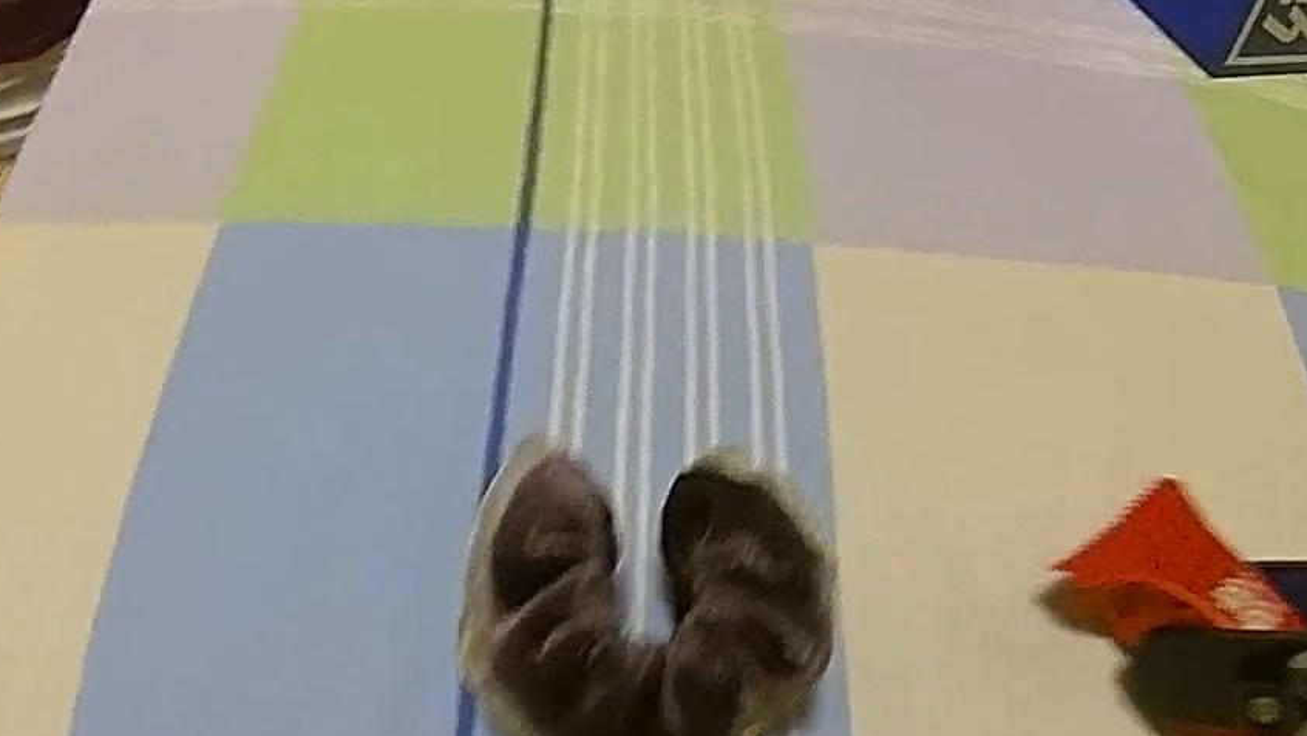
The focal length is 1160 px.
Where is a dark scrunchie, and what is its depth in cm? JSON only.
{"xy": [600, 705], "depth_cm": 17.8}
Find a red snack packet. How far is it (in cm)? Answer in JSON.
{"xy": [1157, 566], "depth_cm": 20.7}
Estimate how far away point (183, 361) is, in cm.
24.8
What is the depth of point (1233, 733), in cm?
19.3
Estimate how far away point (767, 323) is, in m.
0.260
